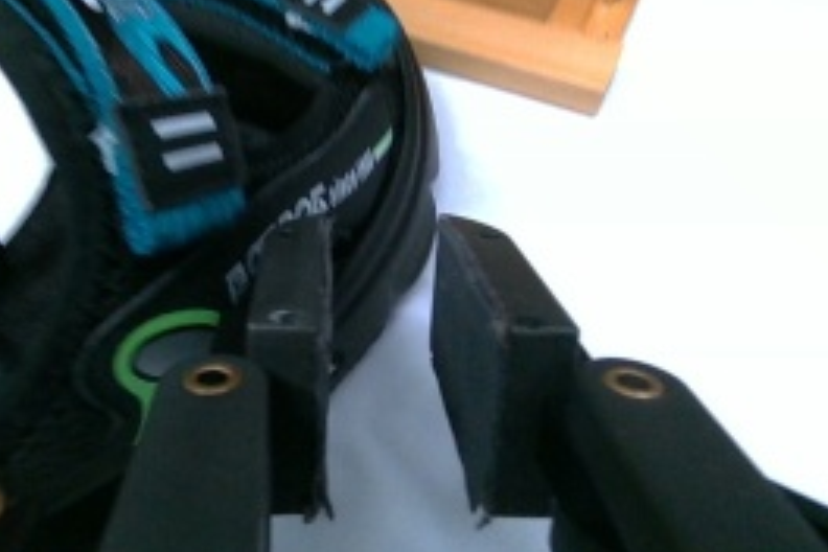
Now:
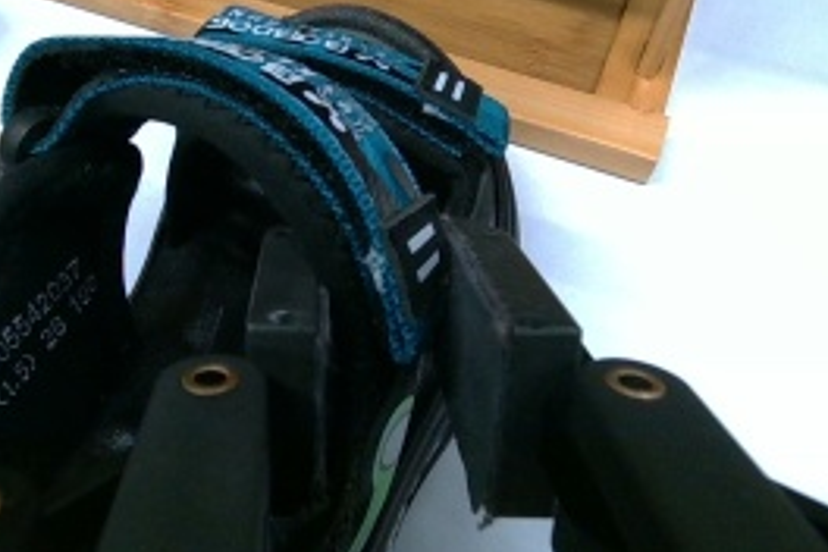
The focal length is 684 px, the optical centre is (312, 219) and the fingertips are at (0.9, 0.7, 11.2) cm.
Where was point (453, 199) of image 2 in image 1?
[310, 114]
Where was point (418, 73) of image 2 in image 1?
out of view
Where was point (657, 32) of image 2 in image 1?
out of view
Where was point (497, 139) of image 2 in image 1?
[374, 54]
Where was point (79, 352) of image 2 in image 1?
out of view
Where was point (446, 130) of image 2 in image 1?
[313, 43]
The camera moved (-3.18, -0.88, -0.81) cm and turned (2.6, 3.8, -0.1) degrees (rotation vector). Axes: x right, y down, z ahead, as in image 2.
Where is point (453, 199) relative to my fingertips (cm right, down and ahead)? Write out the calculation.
Match in image 1: (310, 114)
Lens distortion: small
With the camera's turn undone = (310, 114) rotated by (-2.6, -3.8, 0.1) degrees = (265, 145)
Shift in x = 265 - 453 = -188 px
Pixels from centre = 265 - 312 = -47 px
Depth = (focal length * move right - pixels from centre * move ahead) / shift = (684 * (-3.18) - (-47) * (-0.81)) / (-188) = (-2175.12 - 38.07) / (-188) = -2213.19 / (-188) = 11.8 cm
Right of the camera = (x - centre x) * depth / focal length = (453 - 312) * 11.8 / 684 = 2.4 cm
Down from the camera = (y - centre y) * depth / focal length = (199 - 219) * 11.8 / 684 = -0.3 cm
From the fingertips = (right, down, depth) - fingertips = (2.4, -0.3, 11.8) - (0.9, 0.7, 11.2) = (1.5, -1.0, 0.6) cm
Between the fingers? maybe
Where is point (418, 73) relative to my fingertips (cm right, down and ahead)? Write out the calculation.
Match in image 1: out of view, so can't triangulate
Depth by eye ≈ 11.4 cm
Right of the camera = (x - centre x) * depth / focal length = (418 - 312) * 11.4 / 684 = 1.8 cm
Down from the camera = (y - centre y) * depth / focal length = (73 - 219) * 11.4 / 684 = -2.4 cm
From the fingertips = (right, down, depth) - fingertips = (1.8, -2.4, 11.4) - (0.9, 0.7, 11.2) = (0.9, -3.1, 0.2) cm
Between the fingers? no
